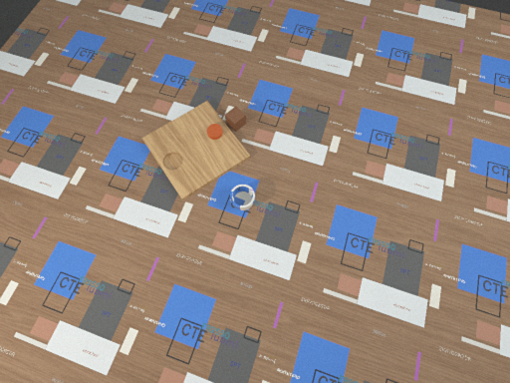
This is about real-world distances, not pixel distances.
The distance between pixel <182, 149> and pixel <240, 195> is 13.3 cm.
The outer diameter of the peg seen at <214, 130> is 2.8 cm.
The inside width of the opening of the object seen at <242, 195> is 3.3 cm.
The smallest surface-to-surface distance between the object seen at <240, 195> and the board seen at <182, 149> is 3.9 cm.
